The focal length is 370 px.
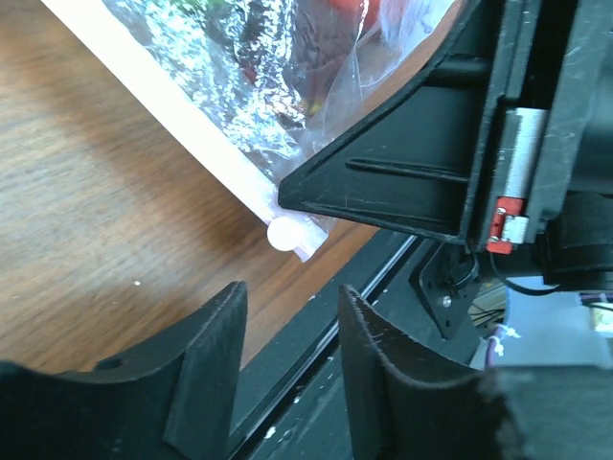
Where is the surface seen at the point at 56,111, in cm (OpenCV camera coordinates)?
(-11.0, -5.2, 15.8)

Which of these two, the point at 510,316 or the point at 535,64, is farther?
the point at 510,316

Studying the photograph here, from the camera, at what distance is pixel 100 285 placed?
16.1 cm

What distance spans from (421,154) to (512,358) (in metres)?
0.344

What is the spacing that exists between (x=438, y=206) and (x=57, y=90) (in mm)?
168

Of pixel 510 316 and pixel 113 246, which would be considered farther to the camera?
pixel 510 316

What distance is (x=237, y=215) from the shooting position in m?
0.211

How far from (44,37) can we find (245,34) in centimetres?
8.9

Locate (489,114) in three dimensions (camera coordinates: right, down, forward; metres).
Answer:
(0.058, -0.039, 0.122)

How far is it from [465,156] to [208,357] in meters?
0.109

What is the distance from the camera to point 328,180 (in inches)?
6.06

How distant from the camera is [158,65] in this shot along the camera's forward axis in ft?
0.476

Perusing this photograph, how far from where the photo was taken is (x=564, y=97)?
109 mm

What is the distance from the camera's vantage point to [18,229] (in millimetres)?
145

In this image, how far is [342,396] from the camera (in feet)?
0.788

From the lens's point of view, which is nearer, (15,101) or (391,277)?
(15,101)

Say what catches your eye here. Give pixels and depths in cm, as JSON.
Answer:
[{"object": "zip strip", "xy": [184, 122], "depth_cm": 15.4}]

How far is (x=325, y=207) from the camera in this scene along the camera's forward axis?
0.158 metres
